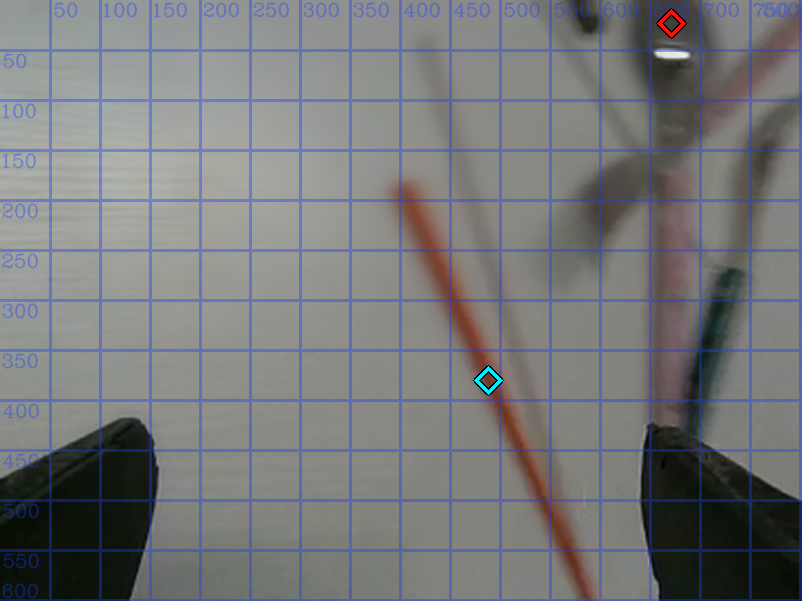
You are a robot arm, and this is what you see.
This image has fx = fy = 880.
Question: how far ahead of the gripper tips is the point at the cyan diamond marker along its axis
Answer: It's 127 mm.

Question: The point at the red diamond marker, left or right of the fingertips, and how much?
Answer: Estimate: 111 mm to the right.

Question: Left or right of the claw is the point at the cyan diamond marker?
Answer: Right for the point at the cyan diamond marker.

